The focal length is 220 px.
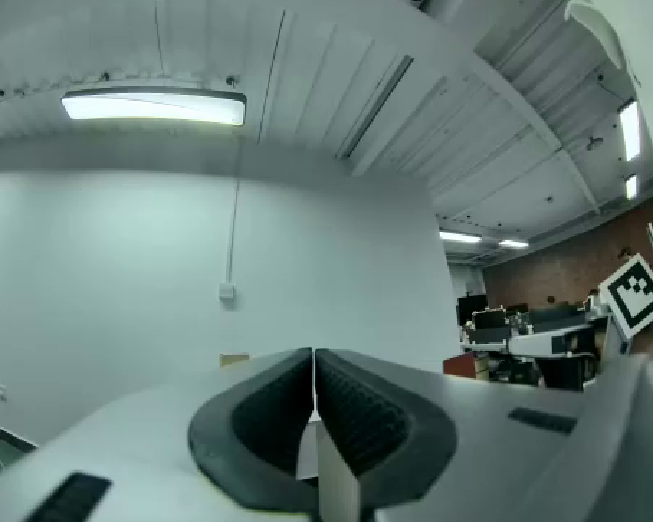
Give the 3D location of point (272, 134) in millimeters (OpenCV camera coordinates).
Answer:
(-478, -1136, 1708)

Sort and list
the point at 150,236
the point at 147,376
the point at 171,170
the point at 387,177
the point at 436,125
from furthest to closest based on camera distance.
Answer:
the point at 387,177 > the point at 436,125 > the point at 171,170 > the point at 150,236 > the point at 147,376

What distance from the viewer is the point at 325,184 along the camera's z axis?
1.870 metres

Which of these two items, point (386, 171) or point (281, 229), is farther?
point (386, 171)

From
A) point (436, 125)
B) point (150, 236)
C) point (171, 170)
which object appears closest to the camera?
point (150, 236)

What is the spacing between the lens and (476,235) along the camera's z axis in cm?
327.1

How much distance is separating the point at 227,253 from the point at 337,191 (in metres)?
1.088

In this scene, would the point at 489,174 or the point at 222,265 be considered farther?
the point at 489,174

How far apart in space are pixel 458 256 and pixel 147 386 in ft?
19.740

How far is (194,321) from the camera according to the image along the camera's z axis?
121.0cm

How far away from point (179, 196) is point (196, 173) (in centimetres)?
24.7

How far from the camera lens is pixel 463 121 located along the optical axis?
5.298ft

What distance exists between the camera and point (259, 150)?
173.3cm

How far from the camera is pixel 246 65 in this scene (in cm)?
105.2

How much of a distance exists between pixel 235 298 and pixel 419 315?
1504mm

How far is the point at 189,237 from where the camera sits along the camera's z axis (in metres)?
1.329

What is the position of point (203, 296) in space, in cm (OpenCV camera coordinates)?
(-78.6, 24.5, 127.0)

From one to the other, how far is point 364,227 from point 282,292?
0.914 m

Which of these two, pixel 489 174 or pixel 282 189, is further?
pixel 489 174

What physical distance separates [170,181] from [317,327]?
156.8 centimetres

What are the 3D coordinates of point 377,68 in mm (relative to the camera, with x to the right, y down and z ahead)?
(376, -1314, 1146)

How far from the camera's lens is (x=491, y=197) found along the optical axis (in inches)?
114.85

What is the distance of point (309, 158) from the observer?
1.899 meters
